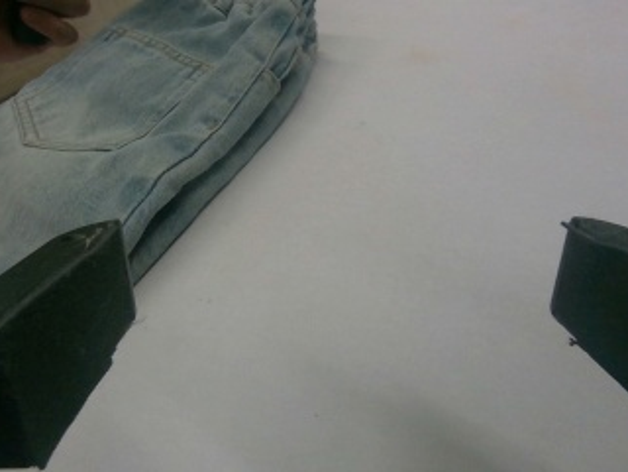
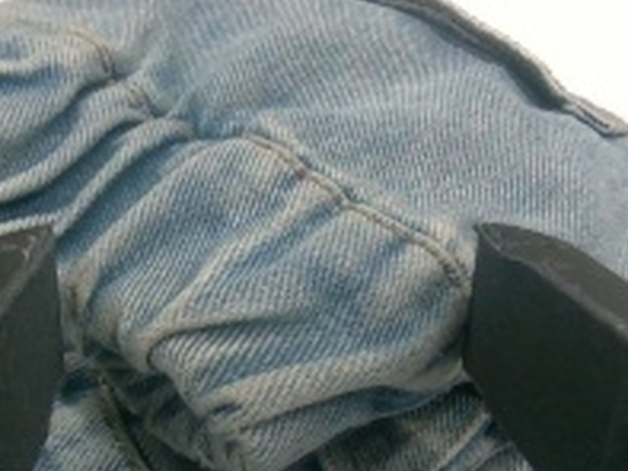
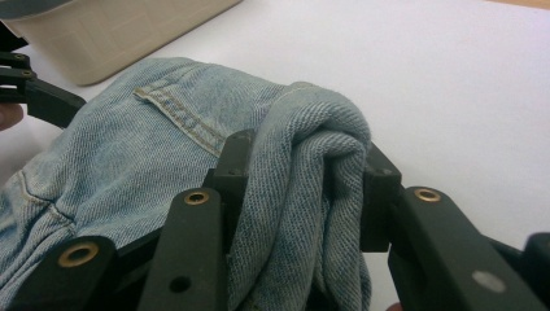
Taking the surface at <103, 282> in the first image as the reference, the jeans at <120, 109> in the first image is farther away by 18 cm.
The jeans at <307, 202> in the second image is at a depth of 10 cm.
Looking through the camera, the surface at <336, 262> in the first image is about 19 cm away.
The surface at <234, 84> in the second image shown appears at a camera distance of 12 cm.
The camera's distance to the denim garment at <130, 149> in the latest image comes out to 12 cm.
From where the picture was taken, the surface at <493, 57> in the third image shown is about 23 cm away.
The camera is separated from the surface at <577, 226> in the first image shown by 8 cm.
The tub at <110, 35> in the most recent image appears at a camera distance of 28 cm.
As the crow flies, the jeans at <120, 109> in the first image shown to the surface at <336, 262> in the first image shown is 17 cm.
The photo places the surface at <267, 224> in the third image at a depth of 7 cm.
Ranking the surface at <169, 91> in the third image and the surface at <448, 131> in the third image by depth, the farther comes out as the surface at <448, 131> in the third image.
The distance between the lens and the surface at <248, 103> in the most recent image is 12 cm.
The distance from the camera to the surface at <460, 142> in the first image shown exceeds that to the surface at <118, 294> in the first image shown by 15 cm.
